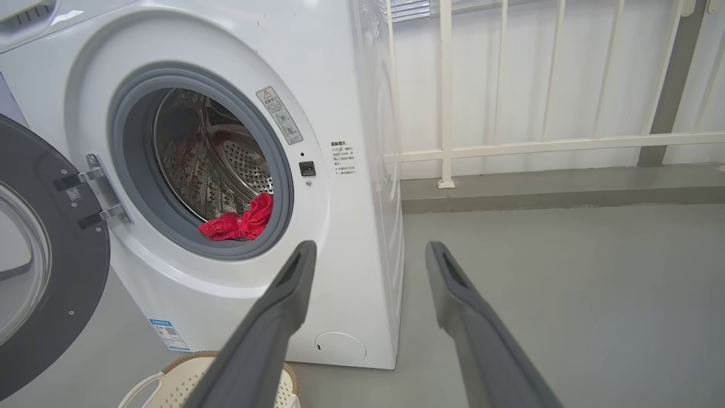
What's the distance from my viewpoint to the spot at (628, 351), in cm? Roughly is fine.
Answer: 51 cm
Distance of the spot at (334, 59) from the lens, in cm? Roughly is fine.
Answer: 32 cm
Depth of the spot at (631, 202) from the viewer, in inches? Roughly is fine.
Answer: 37 in
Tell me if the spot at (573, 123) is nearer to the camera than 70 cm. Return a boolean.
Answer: False
